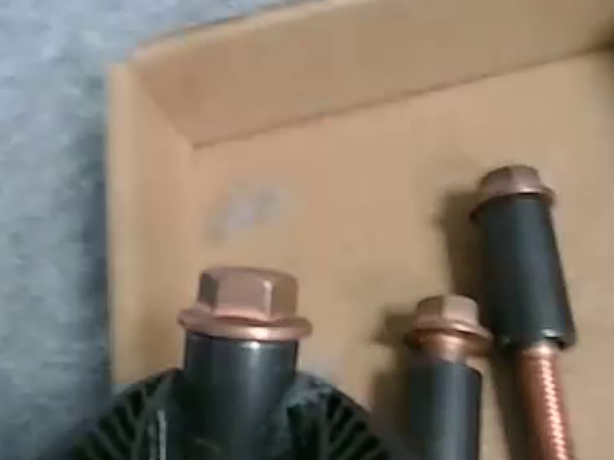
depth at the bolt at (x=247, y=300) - 117 mm
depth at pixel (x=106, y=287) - 208 mm
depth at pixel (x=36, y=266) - 216 mm
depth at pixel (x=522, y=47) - 210 mm
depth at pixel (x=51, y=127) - 243 mm
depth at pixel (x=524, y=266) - 172 mm
